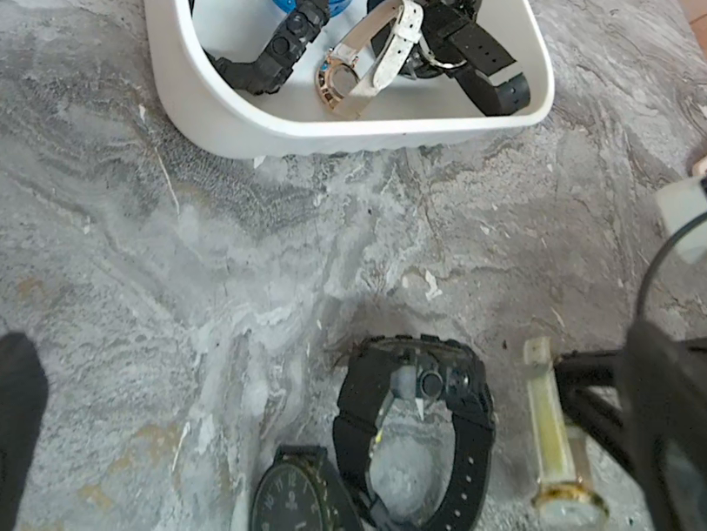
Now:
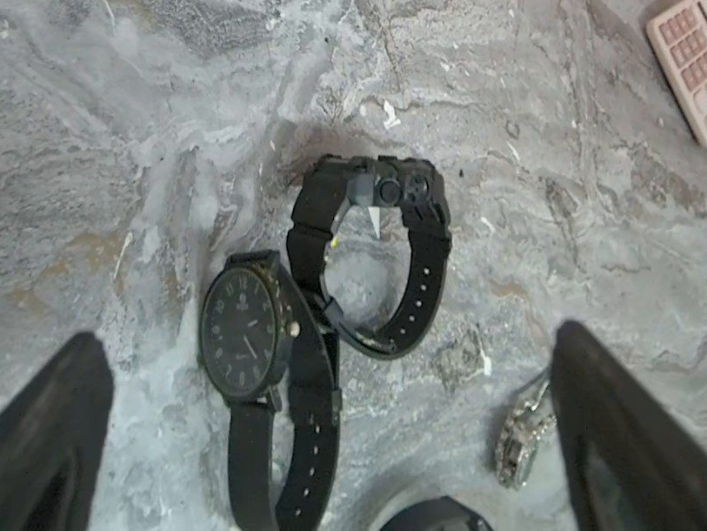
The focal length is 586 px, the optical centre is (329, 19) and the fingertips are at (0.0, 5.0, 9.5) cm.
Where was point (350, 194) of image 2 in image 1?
[394, 387]
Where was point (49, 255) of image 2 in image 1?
[115, 448]
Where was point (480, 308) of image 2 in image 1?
[529, 496]
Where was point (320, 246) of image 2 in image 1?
[365, 441]
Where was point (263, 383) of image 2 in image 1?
out of view
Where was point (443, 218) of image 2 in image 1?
[485, 406]
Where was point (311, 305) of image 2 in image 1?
[357, 503]
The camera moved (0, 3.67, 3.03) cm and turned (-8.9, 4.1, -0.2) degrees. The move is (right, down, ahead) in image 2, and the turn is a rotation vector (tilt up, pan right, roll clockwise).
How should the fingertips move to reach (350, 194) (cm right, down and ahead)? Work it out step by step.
Match in image 1: (394, 387)
Lens distortion: small, but non-square pixels can throw off triangulation
Depth: about 22.1 cm
Right of the camera: about 0.8 cm
Down from the camera: about 6.2 cm
Offset = (right, down, depth) - fingertips = (0.8, 6.2, 22.1) - (0.0, 5.0, 9.5) = (0.8, 1.2, 12.6) cm
Is that point where the fingertips would close? no
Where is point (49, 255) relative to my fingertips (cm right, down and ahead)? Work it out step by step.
Match in image 1: (115, 448)
Lens distortion: small, but non-square pixels can throw off triangulation
Depth: about 19.1 cm
Right of the camera: about -9.1 cm
Down from the camera: about 7.2 cm
Offset = (right, down, depth) - fingertips = (-9.1, 7.2, 19.1) - (0.0, 5.0, 9.5) = (-9.1, 2.2, 9.6) cm
Is that point where the fingertips would close? no
